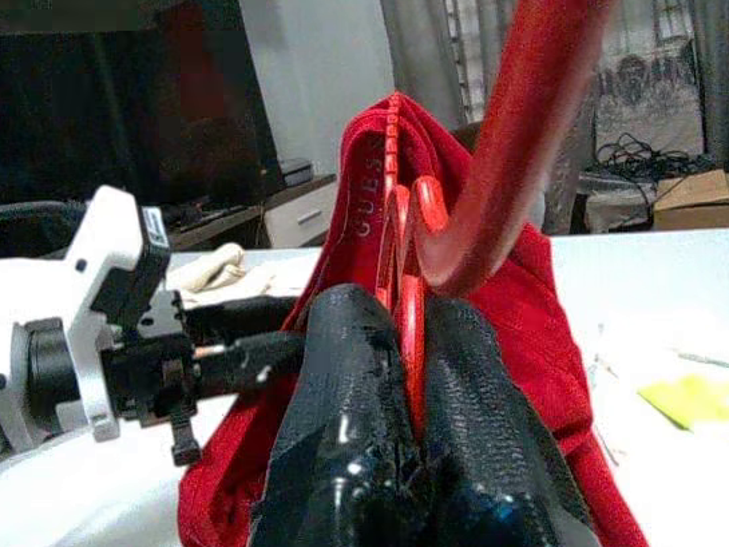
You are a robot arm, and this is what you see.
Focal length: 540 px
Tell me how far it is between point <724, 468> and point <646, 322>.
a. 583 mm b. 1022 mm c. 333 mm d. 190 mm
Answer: d
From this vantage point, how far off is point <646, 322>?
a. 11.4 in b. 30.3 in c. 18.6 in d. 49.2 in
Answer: c
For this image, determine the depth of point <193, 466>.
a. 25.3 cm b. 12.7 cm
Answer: a
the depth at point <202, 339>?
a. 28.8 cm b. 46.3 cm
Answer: a
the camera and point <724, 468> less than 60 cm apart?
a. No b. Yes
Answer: b
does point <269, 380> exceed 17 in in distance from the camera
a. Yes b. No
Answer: b
